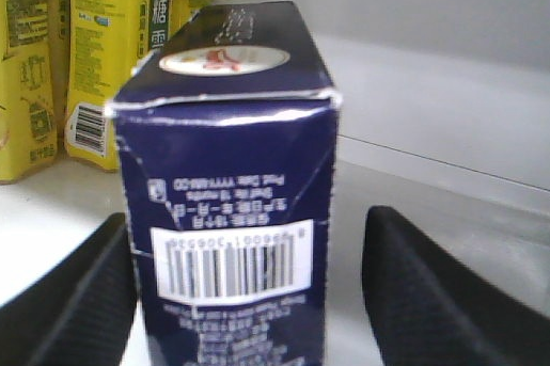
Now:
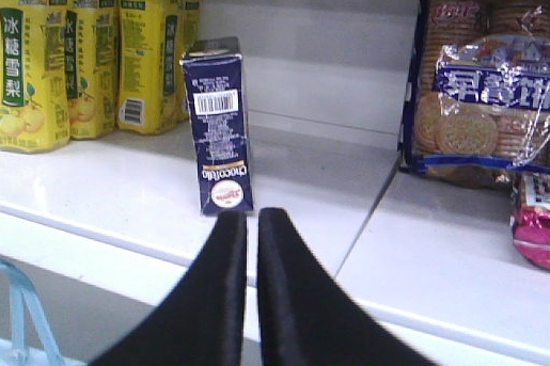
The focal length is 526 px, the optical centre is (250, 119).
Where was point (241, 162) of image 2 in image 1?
out of view
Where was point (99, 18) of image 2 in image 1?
out of view
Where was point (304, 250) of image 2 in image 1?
on the gripper
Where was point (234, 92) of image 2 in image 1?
[302, 229]
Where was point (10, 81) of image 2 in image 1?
out of view
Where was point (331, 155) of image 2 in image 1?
[455, 235]
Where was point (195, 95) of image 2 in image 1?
[159, 235]
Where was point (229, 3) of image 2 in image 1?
out of view
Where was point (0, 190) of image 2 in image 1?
out of view
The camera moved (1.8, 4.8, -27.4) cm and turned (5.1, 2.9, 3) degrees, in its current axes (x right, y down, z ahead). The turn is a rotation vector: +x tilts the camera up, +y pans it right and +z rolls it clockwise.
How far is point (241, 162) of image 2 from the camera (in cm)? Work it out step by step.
In image 1: out of view, so can't triangulate
Depth ≈ 38.5 cm
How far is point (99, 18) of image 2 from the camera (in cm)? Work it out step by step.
In image 1: out of view, so can't triangulate
Depth ≈ 54.3 cm
